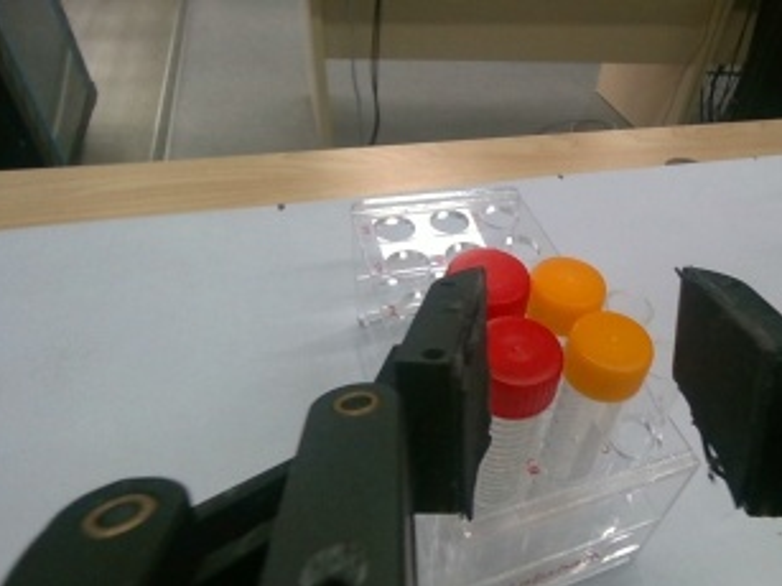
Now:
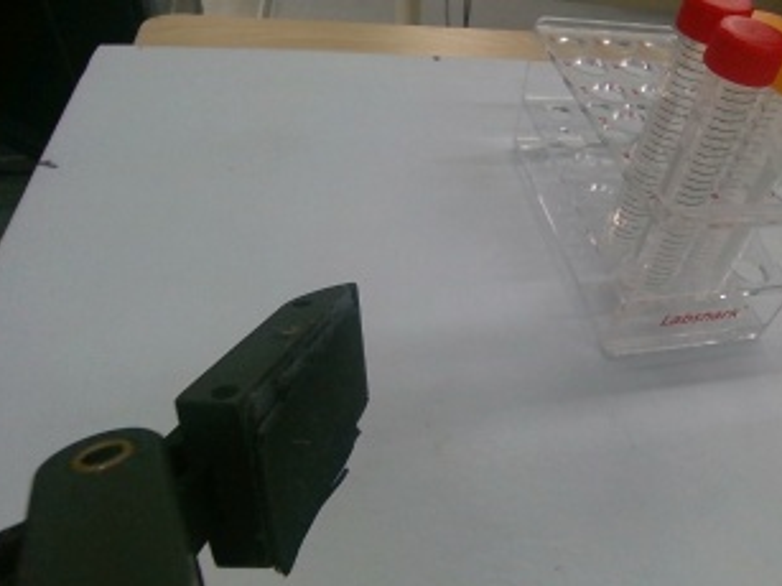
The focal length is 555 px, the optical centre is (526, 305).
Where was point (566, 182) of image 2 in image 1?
hidden
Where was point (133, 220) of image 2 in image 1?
out of view
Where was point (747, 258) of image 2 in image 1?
[591, 521]
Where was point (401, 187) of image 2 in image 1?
[213, 405]
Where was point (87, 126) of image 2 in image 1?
out of view
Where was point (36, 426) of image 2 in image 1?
out of view
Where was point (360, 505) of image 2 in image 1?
out of view
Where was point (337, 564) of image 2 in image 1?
out of view
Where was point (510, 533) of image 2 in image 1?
out of view
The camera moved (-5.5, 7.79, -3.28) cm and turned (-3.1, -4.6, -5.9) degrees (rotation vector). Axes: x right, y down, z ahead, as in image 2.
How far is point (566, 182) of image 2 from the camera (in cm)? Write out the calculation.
In image 1: hidden, so can't triangulate
Estimated depth ≈ 30.7 cm
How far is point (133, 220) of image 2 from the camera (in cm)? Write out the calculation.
In image 1: out of view, so can't triangulate
Estimated depth ≈ 23.8 cm
